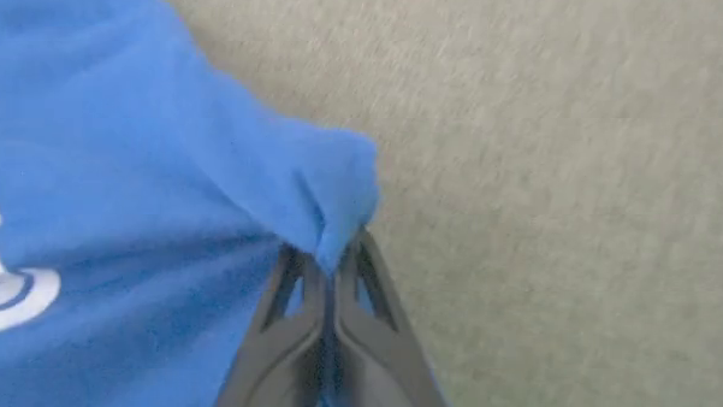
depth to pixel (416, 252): 153 mm
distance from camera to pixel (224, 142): 152 mm
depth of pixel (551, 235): 154 mm
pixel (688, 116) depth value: 171 mm
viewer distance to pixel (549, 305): 144 mm
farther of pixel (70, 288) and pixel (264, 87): Pixel (264, 87)
